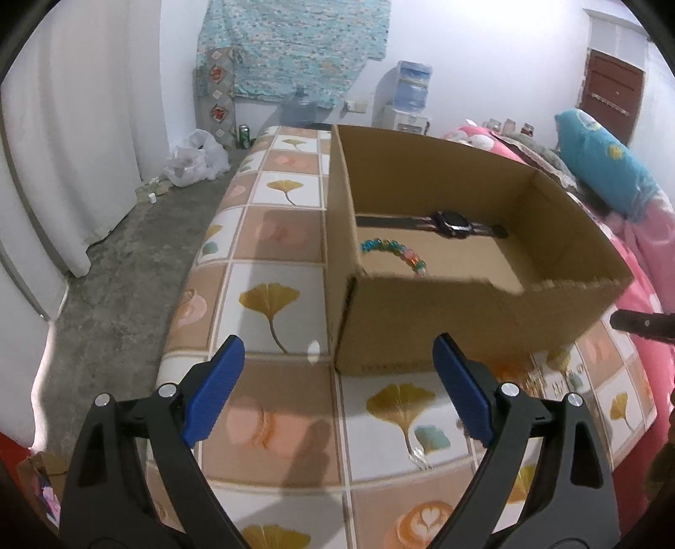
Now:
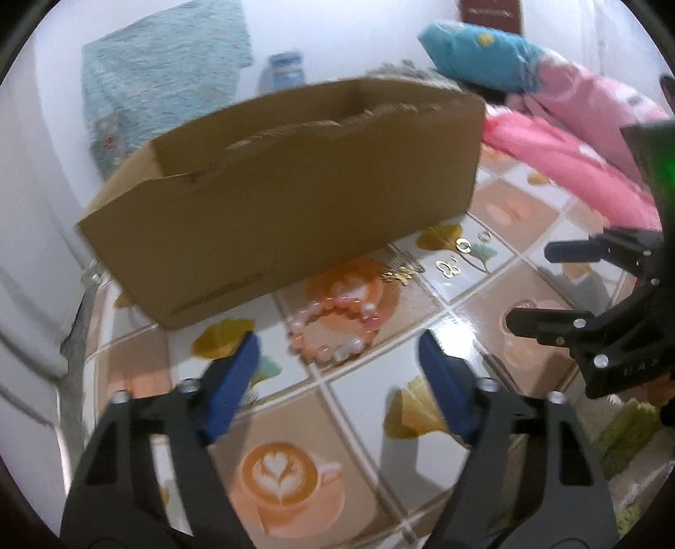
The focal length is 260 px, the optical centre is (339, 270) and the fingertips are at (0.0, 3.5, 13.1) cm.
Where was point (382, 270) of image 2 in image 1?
[525, 377]
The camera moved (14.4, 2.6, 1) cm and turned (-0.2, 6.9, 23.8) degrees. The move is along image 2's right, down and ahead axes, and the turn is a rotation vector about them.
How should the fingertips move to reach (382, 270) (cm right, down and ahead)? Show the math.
Same point in image 1: (525, 377)
Lens distortion: too large to triangulate
Estimated depth ≈ 19.3 cm
Right of the camera = (x - centre x) × depth / focal length = (382 - 339) × 19.3 / 260 = 3.2 cm
Down from the camera = (y - centre y) × depth / focal length = (270 - 270) × 19.3 / 260 = 0.0 cm
From the fingertips = (right, down, depth) - fingertips = (3.2, 0.0, 19.3) - (0.0, 3.5, 13.1) = (3.2, -3.5, 6.2) cm
Between the fingers? no
